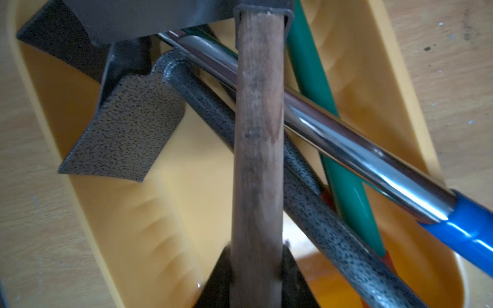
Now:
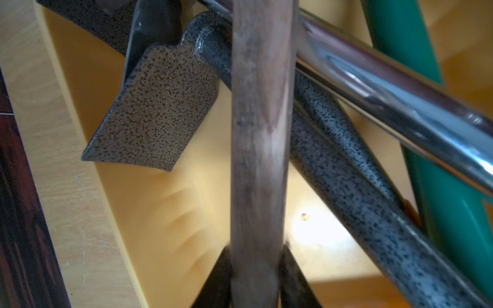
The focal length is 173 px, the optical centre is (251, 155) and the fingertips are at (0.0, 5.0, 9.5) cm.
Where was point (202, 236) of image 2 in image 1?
[175, 241]
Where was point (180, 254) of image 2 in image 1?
[153, 260]
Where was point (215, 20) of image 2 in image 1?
[179, 56]
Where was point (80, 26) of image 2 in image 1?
[54, 56]
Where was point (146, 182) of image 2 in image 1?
[117, 192]
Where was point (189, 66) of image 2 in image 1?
[158, 90]
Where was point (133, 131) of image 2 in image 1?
[107, 145]
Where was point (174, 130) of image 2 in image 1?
[145, 144]
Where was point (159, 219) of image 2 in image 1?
[132, 227]
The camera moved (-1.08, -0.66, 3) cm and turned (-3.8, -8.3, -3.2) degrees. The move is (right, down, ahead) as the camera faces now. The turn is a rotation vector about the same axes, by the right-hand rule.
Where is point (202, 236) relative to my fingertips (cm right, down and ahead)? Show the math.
In image 1: (175, 241)
Lens distortion: small, but non-square pixels can throw off triangulation
Depth ≈ 17.8 cm
Right of the camera ≈ -5.1 cm
Down from the camera ≈ 7.9 cm
Offset = (right, down, depth) - fingertips = (-5.1, 7.9, 17.8) - (0.0, 5.0, 9.5) = (-5.1, 2.9, 8.3) cm
Would the fingertips close on that exact spot? no
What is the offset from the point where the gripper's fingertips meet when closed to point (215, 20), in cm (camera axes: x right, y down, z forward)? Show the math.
In image 1: (179, 56)
Lens distortion: small
Without the rotation = (179, 56) rotated by (3.8, 8.3, 3.2) degrees = (210, 42)
Shift in y = 42 - 20 = 22 px
Pixels from centre = 42 - 155 = -113 px
Depth = (focal length × move down - pixels from centre × move ahead) / shift = (173 × (-0.66) - (-113) × 3) / 22 = (-114.18 - (-339)) / 22 = 224.82 / 22 = 10.2 cm
Right of the camera ≈ -2.2 cm
Down from the camera ≈ -7.5 cm
Offset = (right, down, depth) - fingertips = (-2.2, -7.5, 10.2) - (0.0, 5.0, 9.5) = (-2.2, -12.5, 0.7) cm
Would the fingertips close on that exact spot? no
